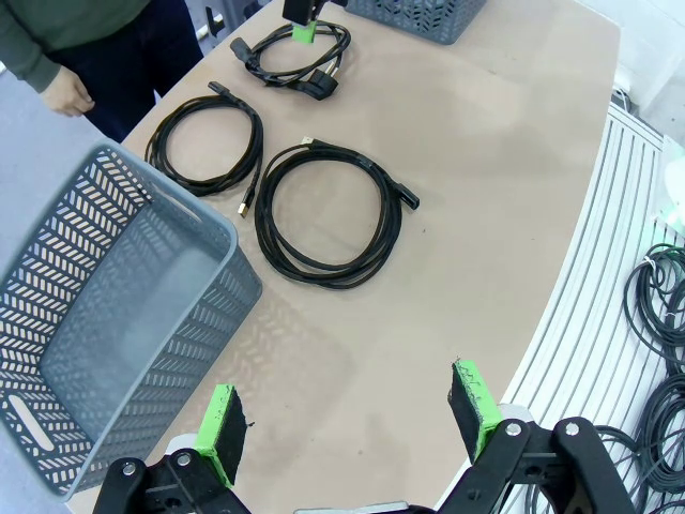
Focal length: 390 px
1. depth of point column 41, row 190 relative to point column 197, row 454, how much more
Report lengths in millimetres. Use a full sentence.
The camera's distance to point column 41, row 190 is greater than its distance to point column 197, row 454 by 1321mm.
2. How far off is point column 437, row 345 from whoever took this picture in millimetres? Use a full sentence.
From the viewpoint of this photo, point column 437, row 345 is 382mm away.
3. Q: distance between point column 575, row 364 and point column 437, row 345 in millimetres? Tell me briefly.
Straight-line distance, point column 575, row 364 to point column 437, row 345: 290mm.
4. Check if point column 444, row 147 is closer to camera than point column 373, row 471.
Nope
